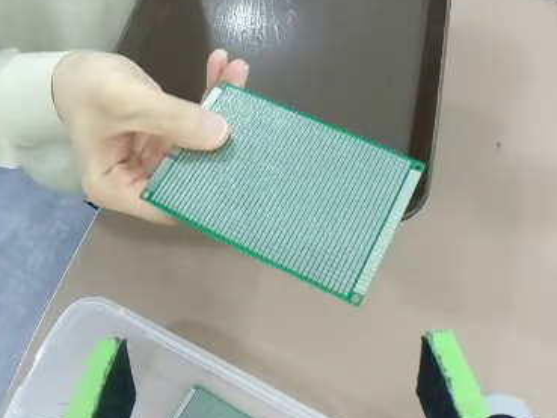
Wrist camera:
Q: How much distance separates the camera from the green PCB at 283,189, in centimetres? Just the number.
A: 29.4
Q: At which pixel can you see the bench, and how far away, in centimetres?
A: 516,144, 61.9cm
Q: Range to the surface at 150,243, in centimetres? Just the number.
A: 60.2
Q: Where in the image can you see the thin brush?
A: not visible
